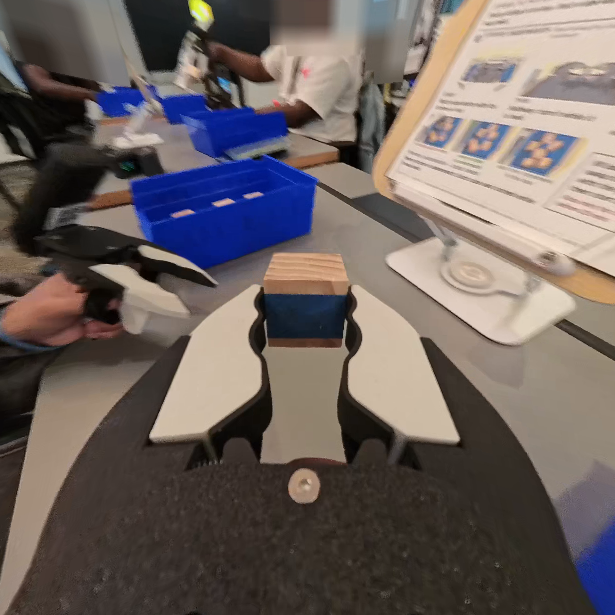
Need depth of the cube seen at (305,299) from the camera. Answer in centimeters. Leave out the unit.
11.9
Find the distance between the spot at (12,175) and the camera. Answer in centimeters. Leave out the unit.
329.0
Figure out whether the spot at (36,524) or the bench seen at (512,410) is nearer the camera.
spot at (36,524)
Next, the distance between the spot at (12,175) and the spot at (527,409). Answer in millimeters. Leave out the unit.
5311
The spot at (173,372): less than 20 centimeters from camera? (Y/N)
Y
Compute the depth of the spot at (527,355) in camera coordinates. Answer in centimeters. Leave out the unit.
30.2
